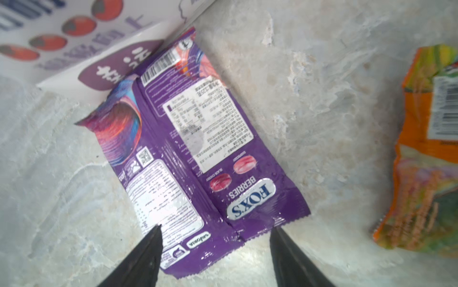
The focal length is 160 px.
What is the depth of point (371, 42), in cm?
12.6
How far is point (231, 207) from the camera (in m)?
0.130
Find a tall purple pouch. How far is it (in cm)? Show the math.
Pixel: (205, 182)
Opposite edges: (130, 75), (241, 245)
Span in pixels = sqrt((241 - 130)^2 + (245 - 75)^2) = 203 px
Physical span ≈ 16.2 cm
Distance = focal length * physical span / span in pixels = 160 * 16.2 / 203 = 12.8 cm
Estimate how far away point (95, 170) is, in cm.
16.9
